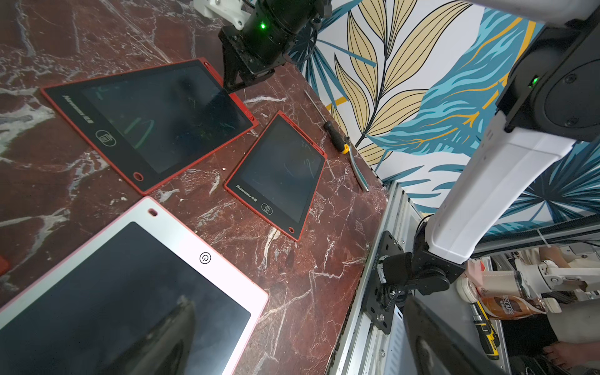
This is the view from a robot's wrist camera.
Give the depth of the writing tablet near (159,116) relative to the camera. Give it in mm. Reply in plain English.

The distance between the lens and the writing tablet near (159,116) is 285 mm.

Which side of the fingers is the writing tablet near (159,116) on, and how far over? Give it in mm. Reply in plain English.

The off-center distance of the writing tablet near (159,116) from the gripper centerline is 190 mm to the left.

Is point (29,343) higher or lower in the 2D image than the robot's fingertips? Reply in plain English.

In the 2D image, point (29,343) appears lower than the robot's fingertips.

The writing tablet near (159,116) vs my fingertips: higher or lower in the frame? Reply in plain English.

In the frame, the writing tablet near (159,116) appears higher than the fingertips.

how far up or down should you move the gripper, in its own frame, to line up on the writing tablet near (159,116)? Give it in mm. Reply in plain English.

The end-effector-frame vertical offset from the gripper line to the writing tablet near (159,116) comes out to 39 mm up.

